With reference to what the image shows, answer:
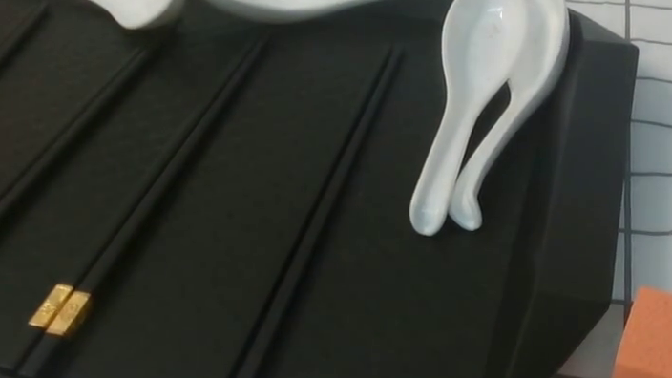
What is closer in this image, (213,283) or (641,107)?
(213,283)

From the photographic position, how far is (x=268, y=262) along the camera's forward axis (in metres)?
0.358

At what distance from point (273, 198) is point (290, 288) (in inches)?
2.38

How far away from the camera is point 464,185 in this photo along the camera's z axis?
36.6 cm

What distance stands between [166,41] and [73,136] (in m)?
0.101

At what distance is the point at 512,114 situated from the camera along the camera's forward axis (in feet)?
1.274

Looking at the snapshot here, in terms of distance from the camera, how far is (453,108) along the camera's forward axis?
0.396 metres

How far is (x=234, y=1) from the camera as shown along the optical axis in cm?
49.6

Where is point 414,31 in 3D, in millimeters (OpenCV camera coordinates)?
(45, -90, 502)

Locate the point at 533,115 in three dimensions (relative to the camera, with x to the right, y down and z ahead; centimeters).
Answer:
(9.5, -3.6, 41.7)

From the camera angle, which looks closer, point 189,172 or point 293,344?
point 293,344

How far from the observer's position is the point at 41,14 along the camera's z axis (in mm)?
537

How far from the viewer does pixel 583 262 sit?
30.4cm

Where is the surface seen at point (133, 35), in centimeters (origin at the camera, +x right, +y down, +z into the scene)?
(-11.4, -8.6, 51.5)

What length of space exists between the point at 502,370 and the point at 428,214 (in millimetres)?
87

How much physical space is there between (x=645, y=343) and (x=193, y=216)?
0.206m

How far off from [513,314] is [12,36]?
347mm

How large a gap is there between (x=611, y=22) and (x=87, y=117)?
0.295 meters

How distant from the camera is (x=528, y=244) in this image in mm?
332

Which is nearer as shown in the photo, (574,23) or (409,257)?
(409,257)

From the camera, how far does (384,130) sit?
16.82 inches
